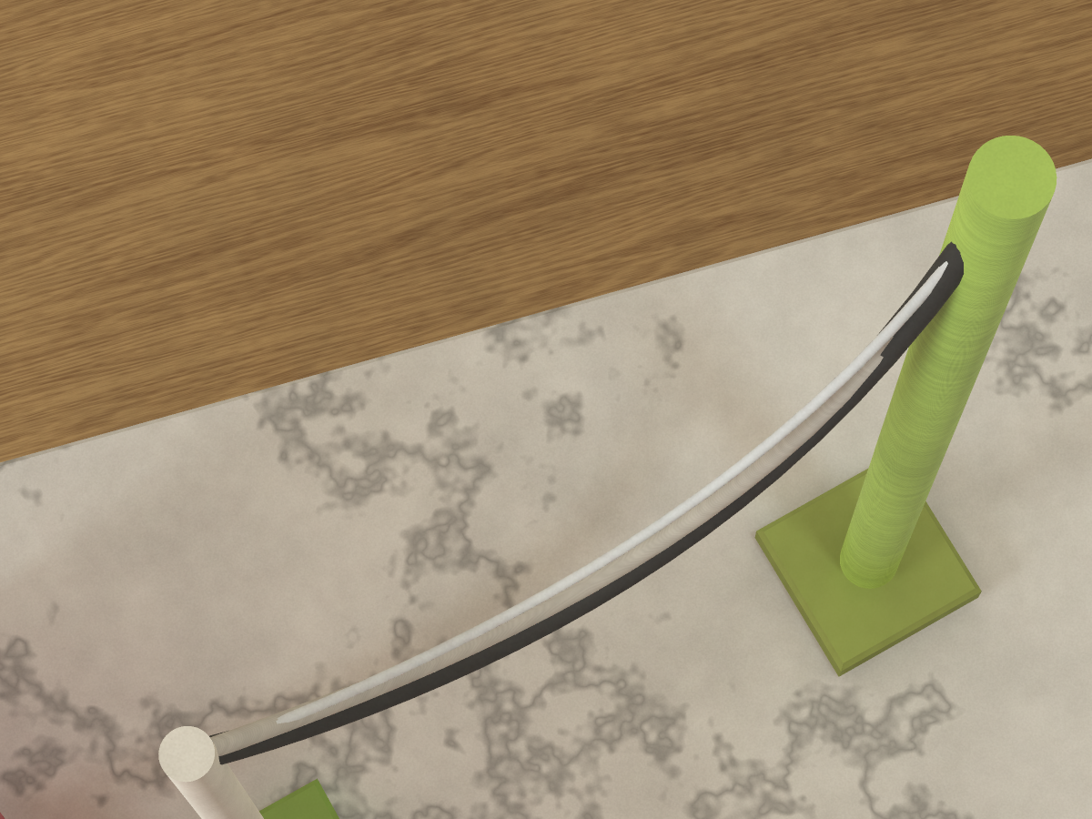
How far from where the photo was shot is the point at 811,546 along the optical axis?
1205 mm

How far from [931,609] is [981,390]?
93 millimetres

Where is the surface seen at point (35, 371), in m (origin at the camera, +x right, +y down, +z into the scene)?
(-0.331, -0.025, 2.081)

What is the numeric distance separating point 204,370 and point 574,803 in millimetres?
931

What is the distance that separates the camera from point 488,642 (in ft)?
3.13

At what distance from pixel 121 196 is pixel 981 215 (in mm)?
1374

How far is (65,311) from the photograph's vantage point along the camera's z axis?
2.09m

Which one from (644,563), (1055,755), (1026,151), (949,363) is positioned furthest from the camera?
(1055,755)

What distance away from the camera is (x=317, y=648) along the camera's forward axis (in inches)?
47.71

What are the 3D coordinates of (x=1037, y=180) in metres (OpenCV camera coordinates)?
(0.122, -0.057, 0.795)

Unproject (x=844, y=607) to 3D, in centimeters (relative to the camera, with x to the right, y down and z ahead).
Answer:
(11.2, 7.4, 119.8)

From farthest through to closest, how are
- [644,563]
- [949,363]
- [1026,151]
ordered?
[644,563]
[949,363]
[1026,151]

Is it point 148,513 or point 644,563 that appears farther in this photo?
point 148,513

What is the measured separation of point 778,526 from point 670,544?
24.8 centimetres

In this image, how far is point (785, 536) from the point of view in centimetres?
120.6

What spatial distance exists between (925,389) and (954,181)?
1182 millimetres

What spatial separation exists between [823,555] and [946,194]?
36.89 inches

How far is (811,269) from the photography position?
4.100ft

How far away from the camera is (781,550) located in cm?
120.4

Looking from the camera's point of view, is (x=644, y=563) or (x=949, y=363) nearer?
(x=949, y=363)

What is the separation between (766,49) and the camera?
2.13m

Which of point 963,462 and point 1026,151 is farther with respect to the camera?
point 963,462

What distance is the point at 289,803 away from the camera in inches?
46.49
